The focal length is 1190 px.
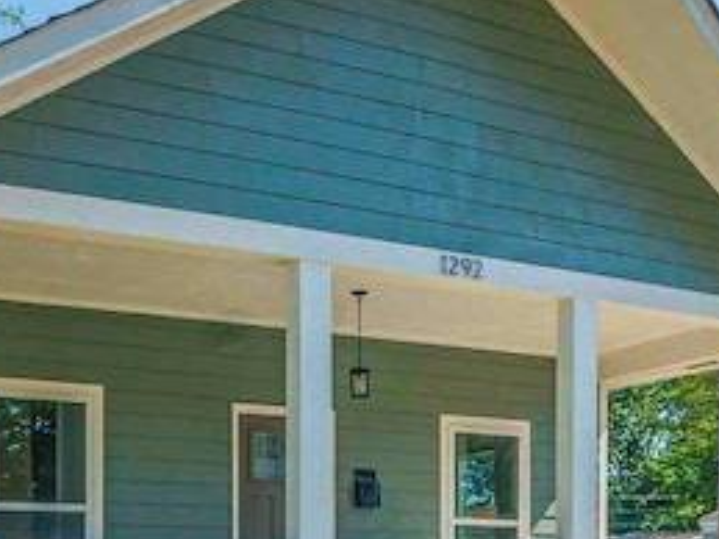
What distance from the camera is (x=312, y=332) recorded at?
7.48m

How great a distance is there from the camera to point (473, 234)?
8343 millimetres

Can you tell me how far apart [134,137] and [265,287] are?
2.13m

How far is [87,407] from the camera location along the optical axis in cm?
934

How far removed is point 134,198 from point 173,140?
46cm

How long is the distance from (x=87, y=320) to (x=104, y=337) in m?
0.19

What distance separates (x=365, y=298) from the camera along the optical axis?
940cm

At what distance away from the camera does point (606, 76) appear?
30.3 feet

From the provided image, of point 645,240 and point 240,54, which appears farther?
point 645,240

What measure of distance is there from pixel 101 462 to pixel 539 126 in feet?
13.9

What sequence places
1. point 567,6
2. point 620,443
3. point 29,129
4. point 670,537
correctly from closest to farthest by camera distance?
1. point 29,129
2. point 567,6
3. point 670,537
4. point 620,443

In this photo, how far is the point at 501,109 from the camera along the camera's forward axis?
28.4 ft

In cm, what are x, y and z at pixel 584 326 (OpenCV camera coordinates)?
(164, 42, 873)

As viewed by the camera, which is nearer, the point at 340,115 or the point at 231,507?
the point at 340,115

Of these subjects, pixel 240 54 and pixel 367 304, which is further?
pixel 367 304

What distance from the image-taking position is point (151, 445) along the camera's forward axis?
377 inches

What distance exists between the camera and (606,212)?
9.05 m

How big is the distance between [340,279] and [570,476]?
7.18 feet

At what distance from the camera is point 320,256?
25.0ft

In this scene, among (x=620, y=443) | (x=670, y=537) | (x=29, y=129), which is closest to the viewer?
(x=29, y=129)

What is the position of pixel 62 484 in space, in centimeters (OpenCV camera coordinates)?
(-231, 167, 917)

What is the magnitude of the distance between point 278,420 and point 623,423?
39.4 metres

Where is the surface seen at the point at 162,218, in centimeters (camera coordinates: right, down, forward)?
(-116, -29, 711)
